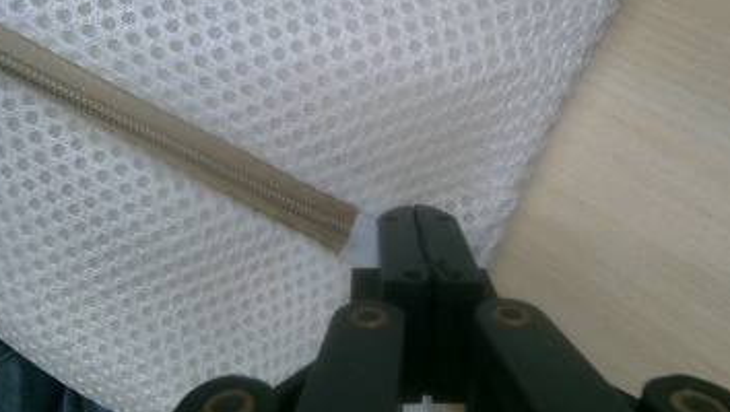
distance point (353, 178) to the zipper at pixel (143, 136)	4.7 centimetres
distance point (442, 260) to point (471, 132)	3.6 centimetres
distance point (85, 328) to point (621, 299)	12.3 centimetres
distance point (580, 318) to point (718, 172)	4.3 centimetres
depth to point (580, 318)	10.0 centimetres
